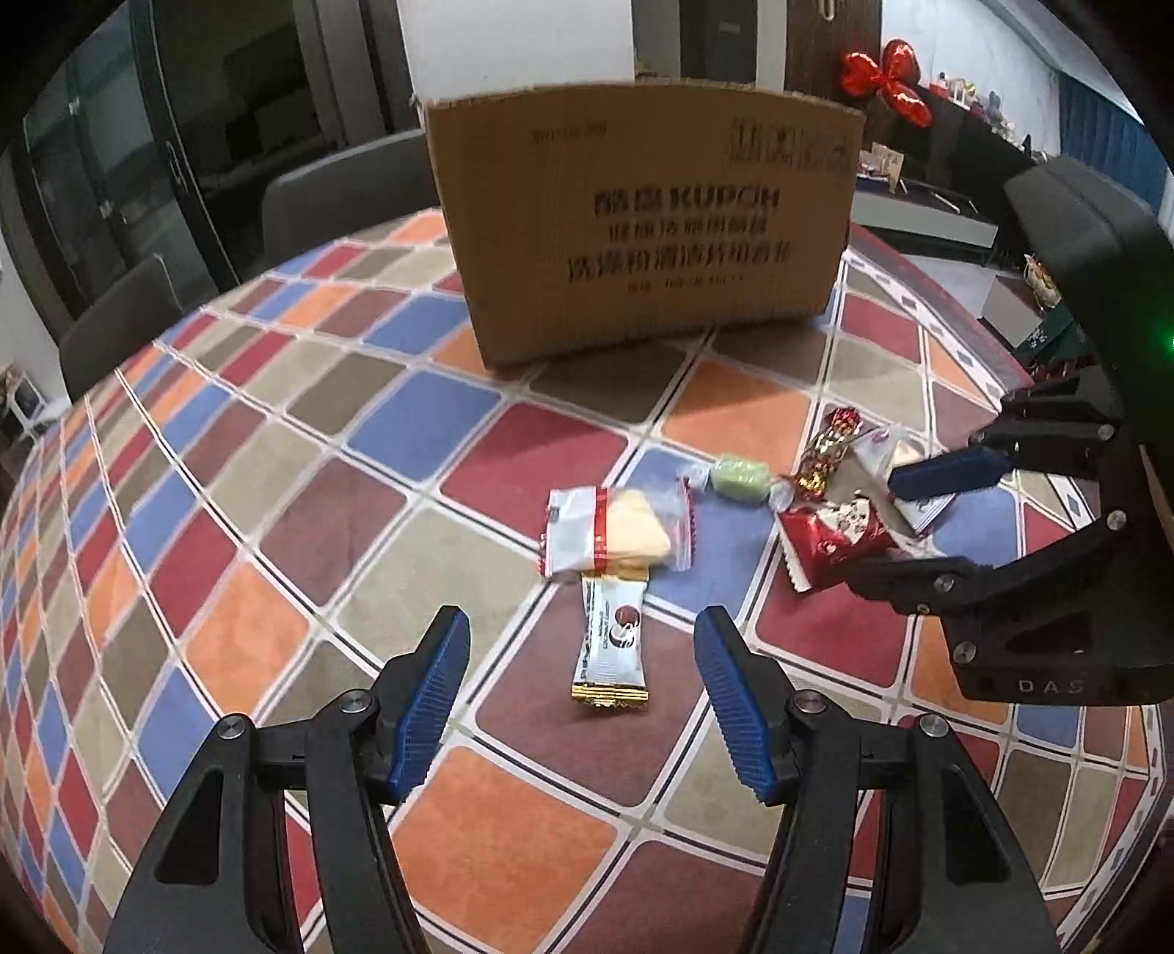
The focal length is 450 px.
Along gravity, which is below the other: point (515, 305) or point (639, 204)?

Point (515, 305)

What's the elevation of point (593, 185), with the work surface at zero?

About 102 mm

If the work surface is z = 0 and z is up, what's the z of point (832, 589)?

About 0 mm

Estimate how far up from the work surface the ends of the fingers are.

About 35 mm

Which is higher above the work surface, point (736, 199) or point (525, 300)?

Point (736, 199)

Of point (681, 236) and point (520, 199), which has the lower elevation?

Point (681, 236)

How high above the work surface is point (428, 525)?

About 0 mm

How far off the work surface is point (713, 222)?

About 78 mm

